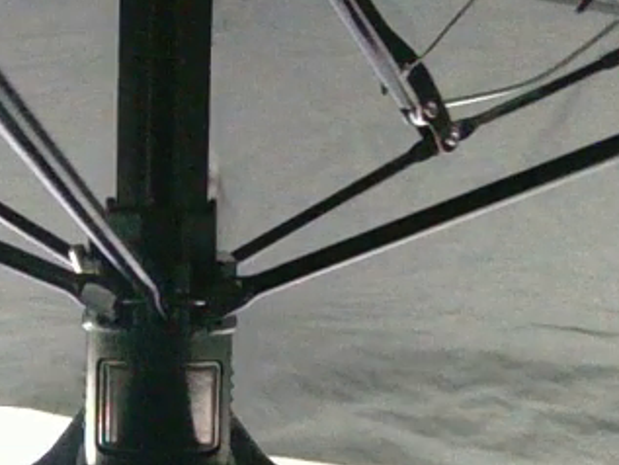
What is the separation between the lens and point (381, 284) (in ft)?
1.31

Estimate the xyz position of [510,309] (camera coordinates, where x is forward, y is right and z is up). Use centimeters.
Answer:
(40.6, 9.0, -3.6)

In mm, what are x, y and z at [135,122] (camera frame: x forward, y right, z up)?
(109, -23, 14)

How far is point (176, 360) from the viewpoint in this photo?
106 mm

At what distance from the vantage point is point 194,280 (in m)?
0.11

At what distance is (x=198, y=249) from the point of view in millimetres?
110

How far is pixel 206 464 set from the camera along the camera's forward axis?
10.1 cm

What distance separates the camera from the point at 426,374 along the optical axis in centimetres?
42.2

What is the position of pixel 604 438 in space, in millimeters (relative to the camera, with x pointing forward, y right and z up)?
(435, 142, -102)

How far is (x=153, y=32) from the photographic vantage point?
110 mm

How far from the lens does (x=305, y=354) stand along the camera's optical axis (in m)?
0.41

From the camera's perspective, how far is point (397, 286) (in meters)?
0.40
